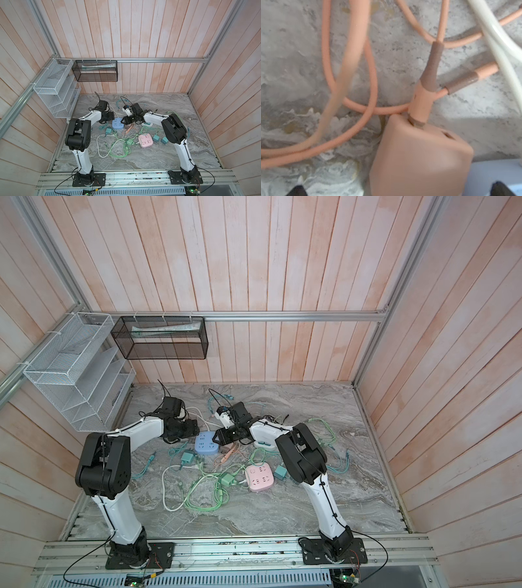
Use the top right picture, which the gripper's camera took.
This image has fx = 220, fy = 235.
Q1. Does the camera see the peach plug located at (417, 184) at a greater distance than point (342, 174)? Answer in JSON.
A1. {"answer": false}

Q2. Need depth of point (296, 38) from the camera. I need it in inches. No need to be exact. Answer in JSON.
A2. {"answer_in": 4}

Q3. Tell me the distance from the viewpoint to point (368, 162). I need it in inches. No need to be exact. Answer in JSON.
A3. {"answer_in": 5}

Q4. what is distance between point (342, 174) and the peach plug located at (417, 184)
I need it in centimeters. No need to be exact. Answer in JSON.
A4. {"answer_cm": 4}

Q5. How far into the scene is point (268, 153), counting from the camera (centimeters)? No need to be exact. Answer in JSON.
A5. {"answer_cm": 11}

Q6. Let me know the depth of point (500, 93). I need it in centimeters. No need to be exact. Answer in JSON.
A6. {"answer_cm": 13}

